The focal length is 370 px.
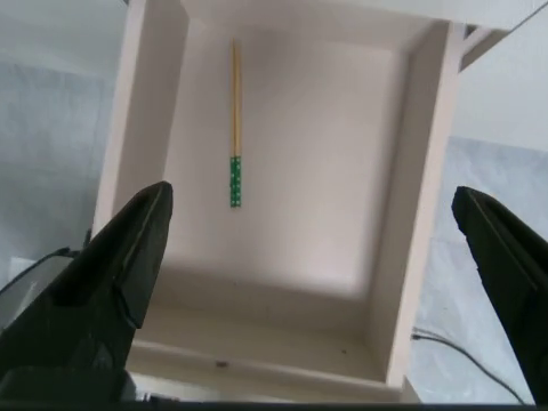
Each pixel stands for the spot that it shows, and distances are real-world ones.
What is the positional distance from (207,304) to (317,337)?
6.40 inches

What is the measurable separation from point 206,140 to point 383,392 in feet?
1.288

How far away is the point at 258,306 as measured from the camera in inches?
21.25

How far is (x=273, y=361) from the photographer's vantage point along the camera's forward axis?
431mm

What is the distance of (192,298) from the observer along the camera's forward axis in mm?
535

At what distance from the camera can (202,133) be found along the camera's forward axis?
1.757ft

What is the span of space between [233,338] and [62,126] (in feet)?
2.453

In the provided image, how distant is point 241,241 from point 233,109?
0.191 m

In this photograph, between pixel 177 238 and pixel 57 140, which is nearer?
pixel 177 238

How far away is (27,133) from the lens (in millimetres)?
940

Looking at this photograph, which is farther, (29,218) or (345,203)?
(29,218)

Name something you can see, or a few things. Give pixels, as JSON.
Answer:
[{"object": "drawer", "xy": [147, 126]}]

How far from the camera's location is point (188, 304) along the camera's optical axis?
534 mm

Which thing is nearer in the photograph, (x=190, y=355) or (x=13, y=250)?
(x=190, y=355)

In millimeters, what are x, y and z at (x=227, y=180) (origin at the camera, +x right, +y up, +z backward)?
(-66, 36, -547)

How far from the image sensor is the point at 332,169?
53.2 centimetres

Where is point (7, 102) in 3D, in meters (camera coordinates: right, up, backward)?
(-0.655, 0.255, -0.939)

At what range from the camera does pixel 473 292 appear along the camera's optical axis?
89.2 centimetres
